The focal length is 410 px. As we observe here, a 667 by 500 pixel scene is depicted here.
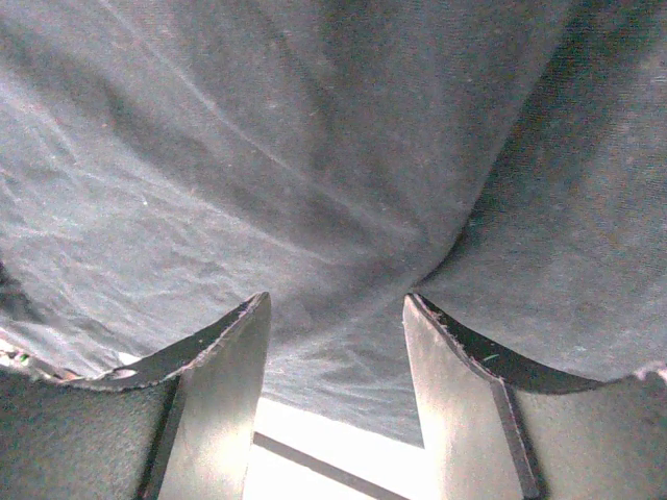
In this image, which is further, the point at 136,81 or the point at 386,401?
the point at 386,401

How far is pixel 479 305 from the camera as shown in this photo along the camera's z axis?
0.473 feet

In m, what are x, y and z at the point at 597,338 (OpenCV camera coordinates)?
(0.087, 0.029, 0.135)

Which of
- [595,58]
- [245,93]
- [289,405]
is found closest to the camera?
[595,58]

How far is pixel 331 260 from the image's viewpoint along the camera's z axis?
0.155 m

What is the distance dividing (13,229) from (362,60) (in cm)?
28.2

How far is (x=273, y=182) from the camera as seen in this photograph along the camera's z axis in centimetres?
14.0

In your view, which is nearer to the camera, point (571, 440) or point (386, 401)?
point (571, 440)

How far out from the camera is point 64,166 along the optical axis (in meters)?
0.191

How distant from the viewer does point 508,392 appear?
69 millimetres

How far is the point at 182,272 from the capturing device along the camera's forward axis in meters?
0.213

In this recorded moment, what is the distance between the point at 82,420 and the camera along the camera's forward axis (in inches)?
1.89

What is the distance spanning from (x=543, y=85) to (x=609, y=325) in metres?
0.083

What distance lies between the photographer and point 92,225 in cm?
22.1

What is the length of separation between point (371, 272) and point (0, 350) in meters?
0.522

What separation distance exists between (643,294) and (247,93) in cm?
12.9

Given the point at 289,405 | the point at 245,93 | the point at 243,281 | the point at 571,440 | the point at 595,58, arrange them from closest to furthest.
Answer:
the point at 571,440, the point at 595,58, the point at 245,93, the point at 243,281, the point at 289,405

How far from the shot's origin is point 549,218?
11.2cm

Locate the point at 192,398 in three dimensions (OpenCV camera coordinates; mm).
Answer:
(-27, 27, 75)

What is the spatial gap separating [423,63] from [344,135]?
31mm

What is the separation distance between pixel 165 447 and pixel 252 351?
5.2cm

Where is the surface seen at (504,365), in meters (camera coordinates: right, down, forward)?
(0.033, 0.023, 0.081)
